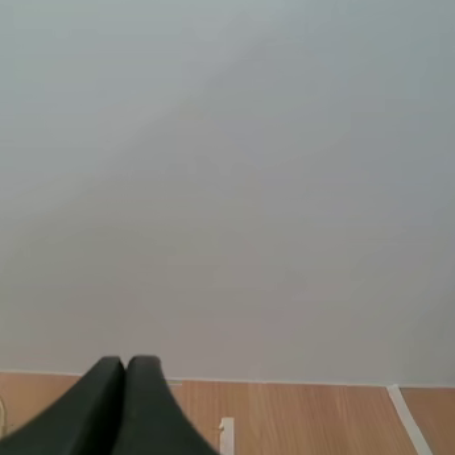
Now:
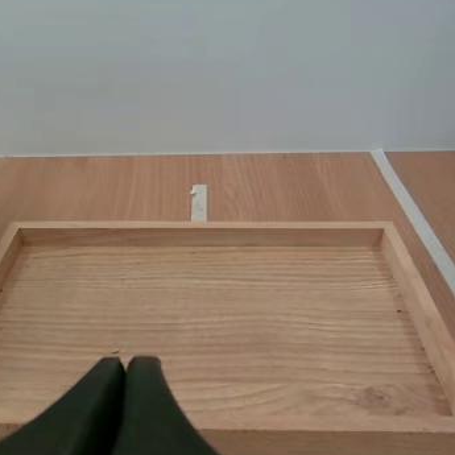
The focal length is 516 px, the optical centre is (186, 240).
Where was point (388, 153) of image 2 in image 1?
[403, 389]
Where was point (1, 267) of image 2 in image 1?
out of view
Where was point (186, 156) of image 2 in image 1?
[216, 383]
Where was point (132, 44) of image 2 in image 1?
[173, 289]
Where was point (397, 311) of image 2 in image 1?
out of view
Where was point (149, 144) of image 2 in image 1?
[182, 371]
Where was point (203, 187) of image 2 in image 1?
[231, 421]
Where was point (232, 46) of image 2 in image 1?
[259, 295]
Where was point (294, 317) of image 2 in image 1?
out of view
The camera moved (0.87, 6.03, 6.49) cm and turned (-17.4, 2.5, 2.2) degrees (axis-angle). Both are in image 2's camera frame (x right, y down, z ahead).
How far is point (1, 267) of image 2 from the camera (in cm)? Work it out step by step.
Same point in image 1: out of view, so can't triangulate
Estimated depth: about 32.2 cm
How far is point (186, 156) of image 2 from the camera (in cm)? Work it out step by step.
Same point in image 1: (216, 383)
Lens distortion: small
Corrected for the turn = (216, 383) rotated by (17.4, -2.5, -2.2) degrees = (195, 222)
Disparity in y = 222 - 156 = 66 px
Pixels from centre = 222 - 240 = -18 px
Depth = (focal length * move down - pixels from centre * move ahead) / disparity = (516 * 6.03 - (-18) * 6.49) / 66 = (3111.48 - (-116.82)) / 66 = 3228.3 / 66 = 48.9 cm
